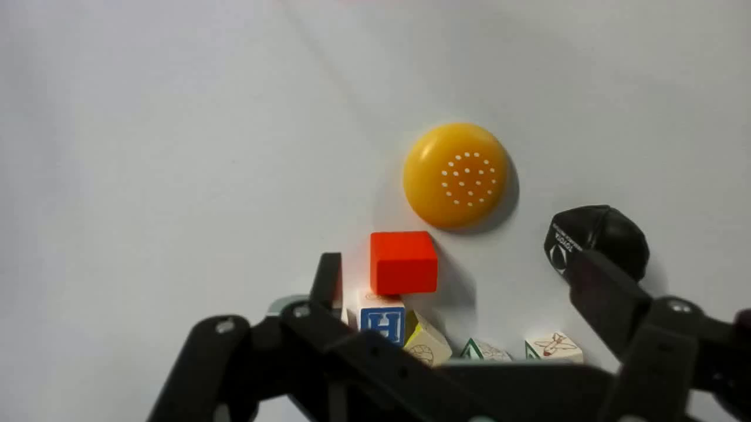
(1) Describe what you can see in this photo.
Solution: A black gripper reaches in from the bottom of the view over a pale surface. Near it are a plain red block, a round yellow-orange object with white dots, a black object with white markings, and several small blocks with printed pictures. Some of the small blocks are partly hidden by the gripper.
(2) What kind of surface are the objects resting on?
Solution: They are resting on a plain, pale grey or white surface.
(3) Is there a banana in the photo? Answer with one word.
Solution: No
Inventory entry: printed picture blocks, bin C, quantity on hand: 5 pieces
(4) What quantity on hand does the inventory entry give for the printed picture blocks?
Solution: The entry gives a quantity on hand of 5 pieces.
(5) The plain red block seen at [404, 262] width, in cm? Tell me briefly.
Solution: 4.3 centimetres
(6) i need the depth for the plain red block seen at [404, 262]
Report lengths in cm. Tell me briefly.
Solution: It's about 27.0 centimetres away.
